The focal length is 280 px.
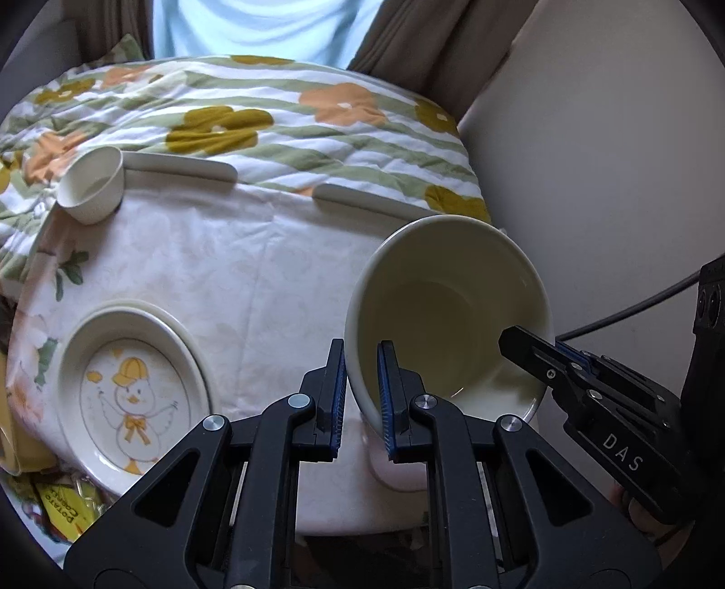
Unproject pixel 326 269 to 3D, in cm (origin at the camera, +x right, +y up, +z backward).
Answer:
(-4.1, 1.0, -31.1)

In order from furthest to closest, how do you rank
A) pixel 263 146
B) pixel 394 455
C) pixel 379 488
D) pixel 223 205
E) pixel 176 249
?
pixel 263 146
pixel 223 205
pixel 176 249
pixel 379 488
pixel 394 455

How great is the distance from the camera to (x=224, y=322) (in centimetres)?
24.7

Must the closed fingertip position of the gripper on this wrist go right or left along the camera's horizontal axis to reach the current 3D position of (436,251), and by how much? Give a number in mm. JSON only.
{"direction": "right", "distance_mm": 35}

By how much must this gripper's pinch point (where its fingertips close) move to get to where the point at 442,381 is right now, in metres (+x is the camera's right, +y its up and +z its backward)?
(0.047, -0.027, -0.024)

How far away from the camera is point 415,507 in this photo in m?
0.213

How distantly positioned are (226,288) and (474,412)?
9.75 inches

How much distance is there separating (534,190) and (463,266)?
787 mm

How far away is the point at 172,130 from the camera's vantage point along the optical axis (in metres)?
0.527

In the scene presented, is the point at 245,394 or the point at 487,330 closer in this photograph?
the point at 487,330

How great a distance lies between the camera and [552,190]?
2.102 ft

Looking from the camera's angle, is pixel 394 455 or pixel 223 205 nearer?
pixel 394 455

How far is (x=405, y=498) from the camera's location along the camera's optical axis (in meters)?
0.217

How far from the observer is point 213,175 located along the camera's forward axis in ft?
0.984

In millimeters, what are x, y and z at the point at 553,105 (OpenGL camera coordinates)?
(596, 542, -600)

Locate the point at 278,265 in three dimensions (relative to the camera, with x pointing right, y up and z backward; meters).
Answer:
(-0.092, 0.014, -0.294)

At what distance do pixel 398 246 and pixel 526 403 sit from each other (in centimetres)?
10.3

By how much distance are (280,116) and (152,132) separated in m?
0.370

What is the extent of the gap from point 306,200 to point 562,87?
876 mm

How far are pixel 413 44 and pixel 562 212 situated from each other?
883mm

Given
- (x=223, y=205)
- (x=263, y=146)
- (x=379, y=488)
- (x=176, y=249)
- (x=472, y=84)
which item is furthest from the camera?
(x=472, y=84)

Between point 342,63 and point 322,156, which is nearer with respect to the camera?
point 322,156

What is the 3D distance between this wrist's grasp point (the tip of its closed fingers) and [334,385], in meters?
0.049

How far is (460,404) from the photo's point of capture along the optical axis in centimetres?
14.3

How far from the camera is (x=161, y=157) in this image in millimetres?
266

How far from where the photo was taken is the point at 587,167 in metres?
0.513

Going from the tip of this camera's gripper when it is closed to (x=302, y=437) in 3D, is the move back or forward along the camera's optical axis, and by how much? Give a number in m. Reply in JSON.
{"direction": "back", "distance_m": 0.066}
